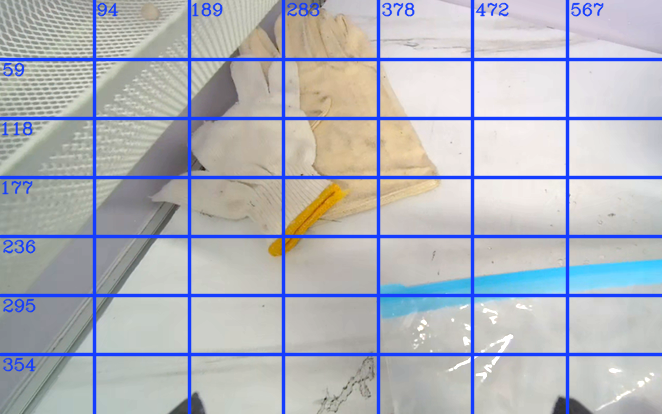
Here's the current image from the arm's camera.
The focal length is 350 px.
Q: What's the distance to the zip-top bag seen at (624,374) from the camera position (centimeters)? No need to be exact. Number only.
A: 20
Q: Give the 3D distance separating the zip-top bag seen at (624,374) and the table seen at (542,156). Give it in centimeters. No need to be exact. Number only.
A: 17
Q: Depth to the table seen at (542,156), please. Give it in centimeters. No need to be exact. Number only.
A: 29
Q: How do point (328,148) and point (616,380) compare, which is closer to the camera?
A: point (616,380)
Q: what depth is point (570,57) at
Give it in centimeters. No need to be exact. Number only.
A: 36
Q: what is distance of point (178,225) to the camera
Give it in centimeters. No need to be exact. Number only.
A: 30
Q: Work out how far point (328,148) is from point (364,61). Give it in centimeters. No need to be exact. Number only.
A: 11
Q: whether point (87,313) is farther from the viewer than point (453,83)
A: No
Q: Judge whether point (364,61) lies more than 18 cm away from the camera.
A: Yes
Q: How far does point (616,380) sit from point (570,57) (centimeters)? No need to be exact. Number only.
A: 31
